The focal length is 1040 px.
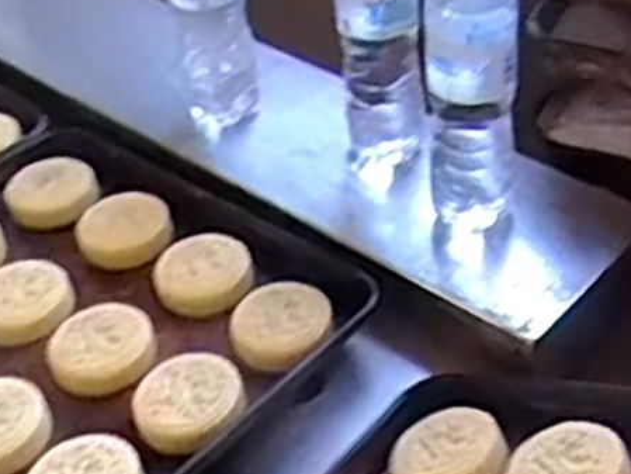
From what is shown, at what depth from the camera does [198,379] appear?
71.6 centimetres

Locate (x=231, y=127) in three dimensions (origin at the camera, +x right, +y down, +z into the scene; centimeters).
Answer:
(-7.4, -9.7, 93.4)

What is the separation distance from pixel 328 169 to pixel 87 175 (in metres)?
0.209

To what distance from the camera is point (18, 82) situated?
102.7 centimetres

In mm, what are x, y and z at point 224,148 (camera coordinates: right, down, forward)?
(-79, -78, 928)

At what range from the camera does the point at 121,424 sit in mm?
722

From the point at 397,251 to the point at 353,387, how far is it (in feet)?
0.544

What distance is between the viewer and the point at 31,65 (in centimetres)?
129.6

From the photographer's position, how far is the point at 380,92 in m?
0.816

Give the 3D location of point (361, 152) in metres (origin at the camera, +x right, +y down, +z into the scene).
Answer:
(0.039, -0.070, 0.867)

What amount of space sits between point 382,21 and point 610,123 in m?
0.290

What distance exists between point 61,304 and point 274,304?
0.574 ft

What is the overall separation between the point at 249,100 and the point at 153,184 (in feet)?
0.417

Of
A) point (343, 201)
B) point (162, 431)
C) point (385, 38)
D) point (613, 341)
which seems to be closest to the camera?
point (162, 431)

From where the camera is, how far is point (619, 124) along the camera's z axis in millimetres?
940

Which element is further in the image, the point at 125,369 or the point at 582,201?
the point at 582,201

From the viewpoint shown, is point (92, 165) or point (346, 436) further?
point (92, 165)

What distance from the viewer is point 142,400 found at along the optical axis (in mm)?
715

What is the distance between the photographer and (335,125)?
92.5 cm

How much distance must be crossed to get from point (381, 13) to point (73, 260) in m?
0.330

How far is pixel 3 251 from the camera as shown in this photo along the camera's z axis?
0.878m

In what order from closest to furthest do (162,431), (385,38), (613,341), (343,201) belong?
(162,431) < (385,38) < (343,201) < (613,341)

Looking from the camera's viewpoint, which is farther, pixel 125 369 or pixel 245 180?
pixel 245 180
